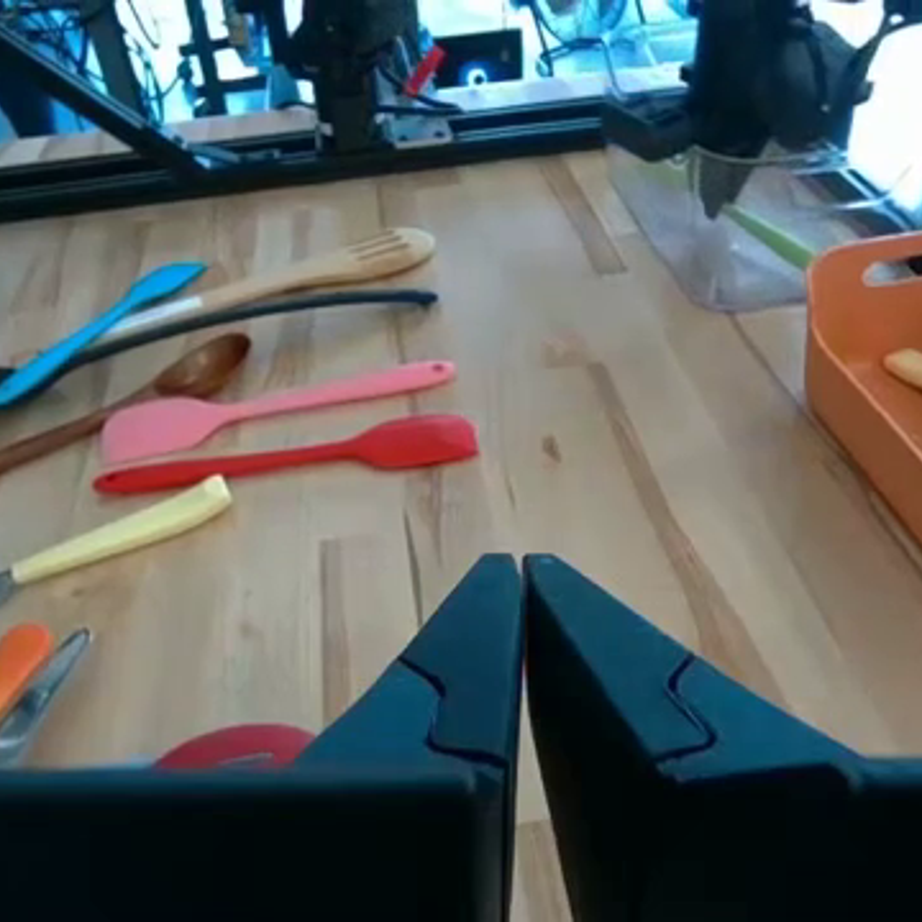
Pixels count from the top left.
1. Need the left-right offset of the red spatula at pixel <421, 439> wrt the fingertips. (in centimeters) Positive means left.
3.0
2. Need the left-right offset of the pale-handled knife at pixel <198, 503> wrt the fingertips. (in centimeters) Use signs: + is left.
14.2
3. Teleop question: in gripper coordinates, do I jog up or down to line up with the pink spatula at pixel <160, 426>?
down
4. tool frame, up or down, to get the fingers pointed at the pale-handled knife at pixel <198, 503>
down
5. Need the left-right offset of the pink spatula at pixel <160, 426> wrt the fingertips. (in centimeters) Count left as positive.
18.1
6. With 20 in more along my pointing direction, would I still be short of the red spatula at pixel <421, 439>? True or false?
false
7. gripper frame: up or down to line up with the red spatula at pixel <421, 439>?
down
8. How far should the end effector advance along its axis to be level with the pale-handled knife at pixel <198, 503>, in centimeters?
29.4
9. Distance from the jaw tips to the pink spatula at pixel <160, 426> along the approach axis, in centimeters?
36.0
